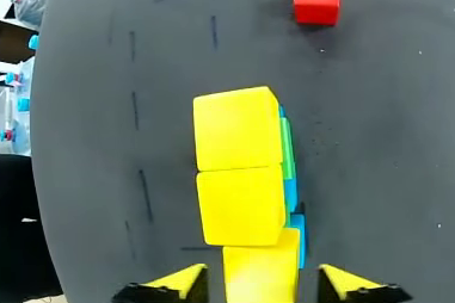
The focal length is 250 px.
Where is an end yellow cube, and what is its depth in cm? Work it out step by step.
Position in the image: (262, 264)
Opposite edges: (223, 270), (299, 270)
Size in pixels = 299 - 223 = 76 px
Real size: about 3.1 cm
Distance = focal length * real size / size in pixels = 250 * 3.1 / 76 = 10.2 cm
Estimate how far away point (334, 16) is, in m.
0.146
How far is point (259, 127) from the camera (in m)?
0.091
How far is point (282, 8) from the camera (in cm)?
16.8
